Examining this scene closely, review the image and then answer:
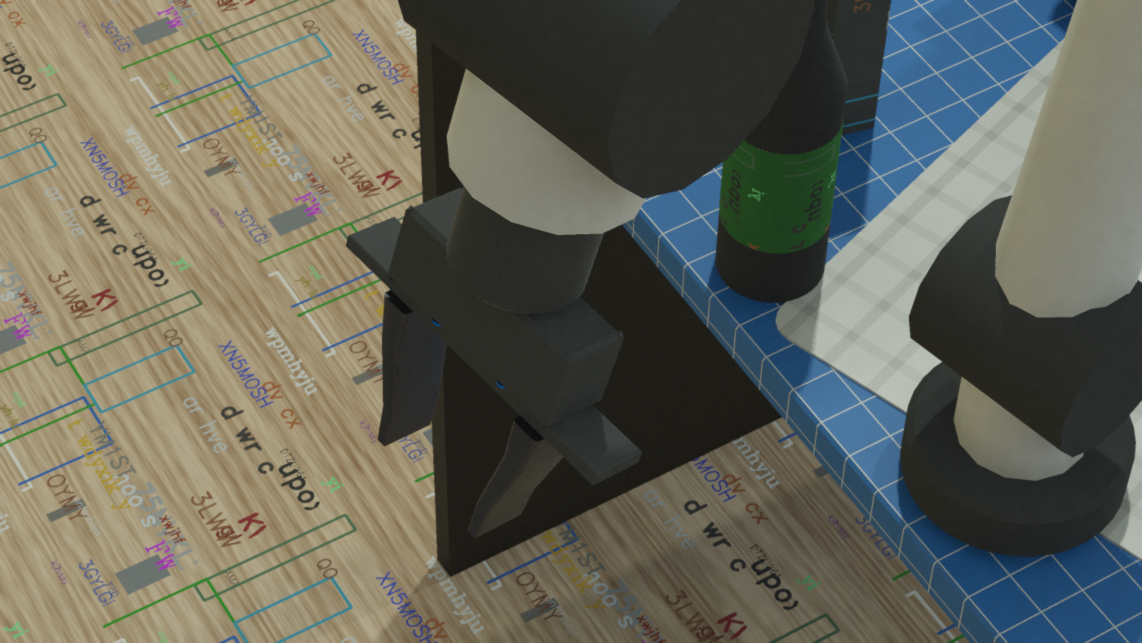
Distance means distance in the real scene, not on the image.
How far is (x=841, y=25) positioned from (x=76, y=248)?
1.005 meters

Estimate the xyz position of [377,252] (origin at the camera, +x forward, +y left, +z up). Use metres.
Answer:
(0.969, 0.068, 0.024)

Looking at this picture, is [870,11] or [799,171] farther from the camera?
[870,11]

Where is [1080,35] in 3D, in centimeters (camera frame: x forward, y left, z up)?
(120.9, -22.2, 12.5)

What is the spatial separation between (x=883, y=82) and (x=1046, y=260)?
35.5 cm

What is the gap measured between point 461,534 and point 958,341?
82.8cm

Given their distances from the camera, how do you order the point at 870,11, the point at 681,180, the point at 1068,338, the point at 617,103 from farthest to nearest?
the point at 870,11
the point at 1068,338
the point at 681,180
the point at 617,103

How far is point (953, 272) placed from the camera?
1.314 meters

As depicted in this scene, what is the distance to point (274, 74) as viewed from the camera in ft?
8.109

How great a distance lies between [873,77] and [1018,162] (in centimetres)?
9.7

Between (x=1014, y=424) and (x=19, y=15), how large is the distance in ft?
4.636

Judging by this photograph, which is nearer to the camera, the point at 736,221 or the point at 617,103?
the point at 617,103

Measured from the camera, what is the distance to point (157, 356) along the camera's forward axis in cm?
225.8

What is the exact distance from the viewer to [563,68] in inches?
31.94

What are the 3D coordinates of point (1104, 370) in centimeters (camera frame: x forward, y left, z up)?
(128.6, -24.7, -2.3)

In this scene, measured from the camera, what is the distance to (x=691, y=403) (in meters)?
2.136

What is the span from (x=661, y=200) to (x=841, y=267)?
0.358ft

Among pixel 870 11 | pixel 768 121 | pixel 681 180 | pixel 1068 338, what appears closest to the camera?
pixel 681 180

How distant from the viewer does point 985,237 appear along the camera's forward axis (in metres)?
1.313

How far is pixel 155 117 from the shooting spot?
2435 millimetres

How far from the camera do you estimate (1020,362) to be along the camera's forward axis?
1295 mm

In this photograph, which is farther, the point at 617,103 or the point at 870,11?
the point at 870,11

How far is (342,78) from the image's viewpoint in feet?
8.102
